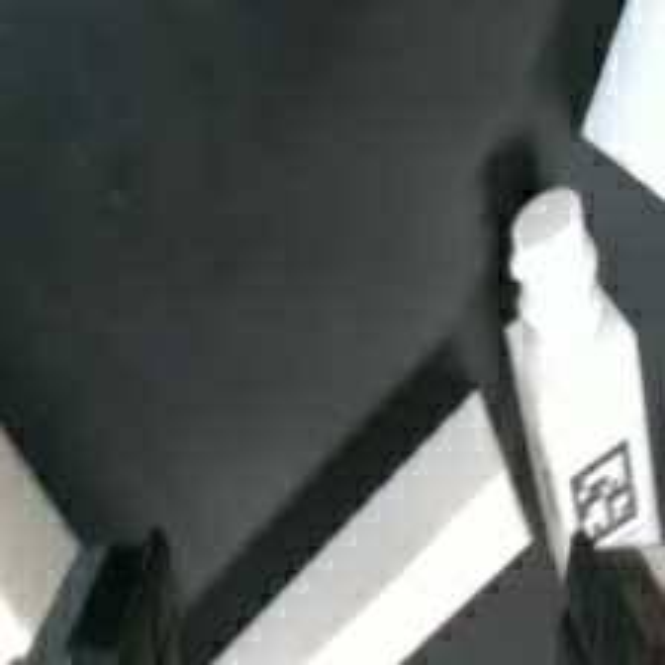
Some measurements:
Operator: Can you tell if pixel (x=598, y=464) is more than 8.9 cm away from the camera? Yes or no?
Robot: Yes.
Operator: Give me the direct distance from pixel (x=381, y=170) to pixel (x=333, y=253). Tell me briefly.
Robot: Estimated: 2.3 cm.
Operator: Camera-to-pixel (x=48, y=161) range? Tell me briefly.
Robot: The camera is 15.6 cm from pixel (x=48, y=161).
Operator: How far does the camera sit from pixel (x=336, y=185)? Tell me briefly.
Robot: 16.1 cm from the camera.
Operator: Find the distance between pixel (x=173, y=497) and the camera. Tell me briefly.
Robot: Somewhere near 19.0 cm.
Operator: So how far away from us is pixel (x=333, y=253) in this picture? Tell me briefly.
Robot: It's roughly 16.7 cm from the lens.
